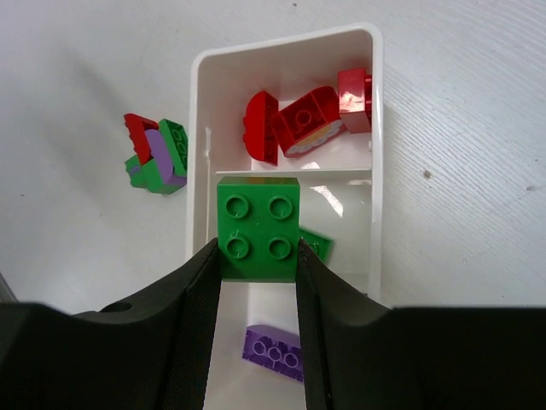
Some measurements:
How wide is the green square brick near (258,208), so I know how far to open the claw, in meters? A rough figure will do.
0.03
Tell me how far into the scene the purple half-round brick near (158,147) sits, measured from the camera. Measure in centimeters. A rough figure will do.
35
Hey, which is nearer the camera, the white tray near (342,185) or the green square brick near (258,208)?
green square brick
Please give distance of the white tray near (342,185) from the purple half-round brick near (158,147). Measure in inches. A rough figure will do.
8
